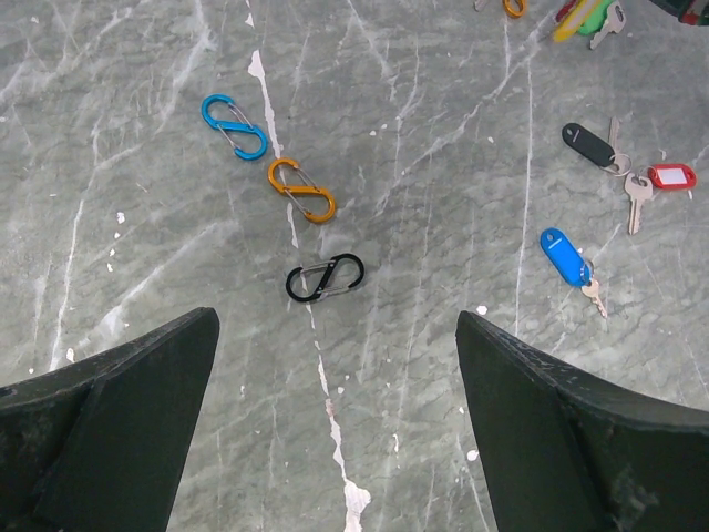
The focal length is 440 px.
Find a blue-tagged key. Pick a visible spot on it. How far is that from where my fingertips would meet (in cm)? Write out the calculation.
Where the fingertips would meet: pixel (356, 323), depth ≈ 14.9 cm
Blue-tagged key: pixel (557, 246), depth ≈ 32.0 cm
Forward = object depth - fingertip depth = 32.0 - 14.9 = 17.1 cm
Right of the fingertips ≈ 15.0 cm
Down from the fingertips ≈ -3.5 cm
Total distance = √(forward² + right² + down²) = √(17.1² + 15.0² + (-3.5)²) = 23.0 cm
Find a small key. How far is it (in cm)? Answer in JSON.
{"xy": [614, 24], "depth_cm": 37.8}
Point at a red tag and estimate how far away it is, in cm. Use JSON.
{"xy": [678, 176], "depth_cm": 36.1}
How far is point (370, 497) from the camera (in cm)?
25.9
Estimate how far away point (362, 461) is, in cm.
26.2
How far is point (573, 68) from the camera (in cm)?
36.3
